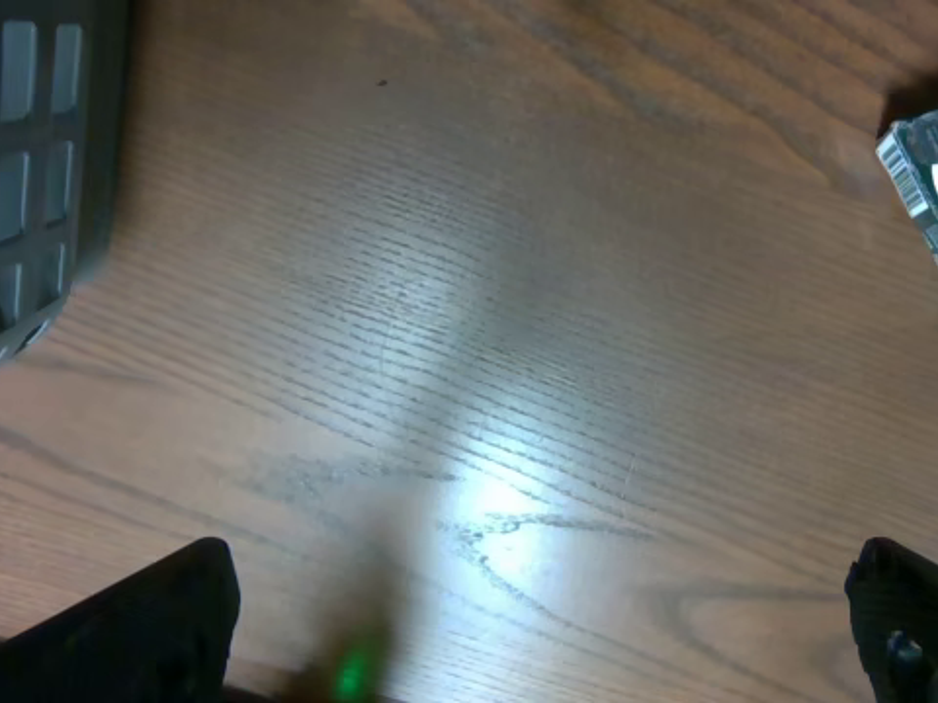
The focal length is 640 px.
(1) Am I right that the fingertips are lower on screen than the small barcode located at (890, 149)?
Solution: Yes.
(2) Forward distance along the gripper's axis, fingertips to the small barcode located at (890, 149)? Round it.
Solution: Close to 7 inches.
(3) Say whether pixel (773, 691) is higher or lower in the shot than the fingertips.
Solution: In the shot, pixel (773, 691) appears lower than the fingertips.
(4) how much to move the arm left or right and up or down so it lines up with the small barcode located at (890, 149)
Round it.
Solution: I'd say 5 inches right and 1 inch up.
